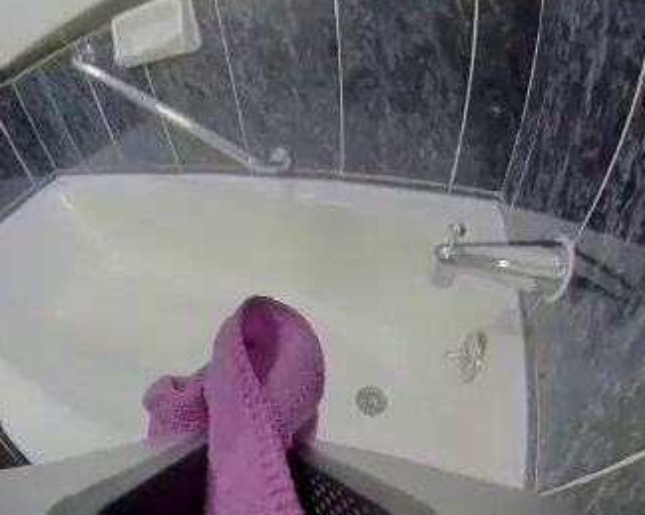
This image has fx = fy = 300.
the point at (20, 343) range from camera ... 64 cm
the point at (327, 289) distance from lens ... 80 cm
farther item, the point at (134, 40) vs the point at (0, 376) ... the point at (134, 40)
